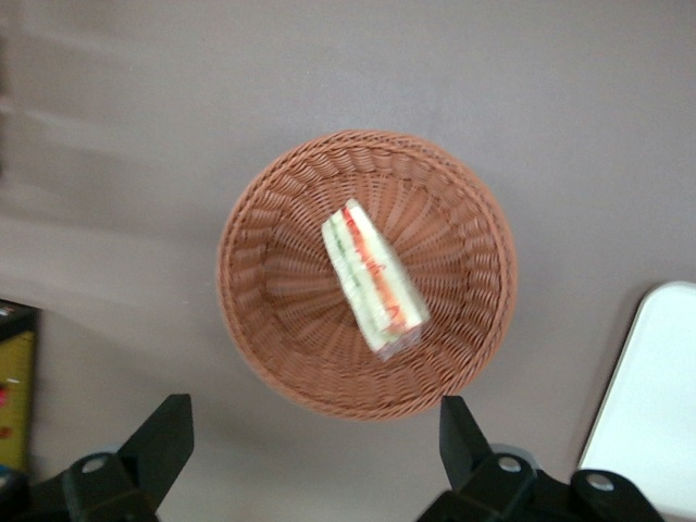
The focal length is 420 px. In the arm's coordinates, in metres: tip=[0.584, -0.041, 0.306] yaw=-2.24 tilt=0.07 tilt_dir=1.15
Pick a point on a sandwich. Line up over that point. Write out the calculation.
Sandwich: pixel (373, 283)
Going straight down, the gripper lands at: (351, 282)
Error right in the picture ~ 0.020 m
Error up in the picture ~ 0.001 m
Picture right, in the arm's axes = (cos(yaw), sin(yaw)) = (cos(-2.24), sin(-2.24)) = (-0.620, -0.784)
Picture up, in the arm's axes = (-sin(yaw), cos(yaw)) = (0.784, -0.620)
Move = error right * picture right + error up * picture up = 0.020 * (-0.620, -0.784) + 0.001 * (0.784, -0.620) = (-0.012, -0.016) m
Target = tip + move = (0.584, -0.041) + (-0.012, -0.016) = (0.572, -0.057) m
Length of the move = sqrt((-0.012)**2 + (-0.016)**2) = 0.02000 m
Lined up before moving (within 0.02 m)? 0.02000 >= 0.02, so no
